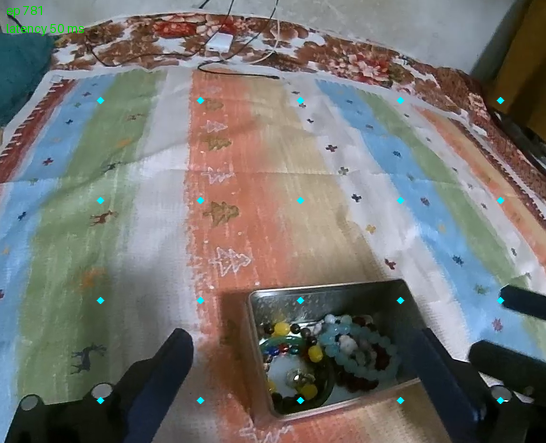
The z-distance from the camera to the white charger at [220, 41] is 76.4 centimeters.
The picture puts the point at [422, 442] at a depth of 18.2 centimeters.
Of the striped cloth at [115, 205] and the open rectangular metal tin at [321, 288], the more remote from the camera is the striped cloth.
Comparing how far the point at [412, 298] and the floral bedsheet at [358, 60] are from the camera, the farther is the floral bedsheet at [358, 60].
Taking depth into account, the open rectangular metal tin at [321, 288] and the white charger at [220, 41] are 83.6 centimeters apart.
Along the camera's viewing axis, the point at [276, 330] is 24.9 centimeters out.
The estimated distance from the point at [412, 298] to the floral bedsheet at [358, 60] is 92.2 centimeters.
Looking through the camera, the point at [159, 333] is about 22.5 centimeters away.
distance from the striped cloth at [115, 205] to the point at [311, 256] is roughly 23.8 centimeters
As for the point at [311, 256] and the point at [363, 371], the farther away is the point at [311, 256].
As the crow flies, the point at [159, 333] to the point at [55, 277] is 13.4 centimeters.
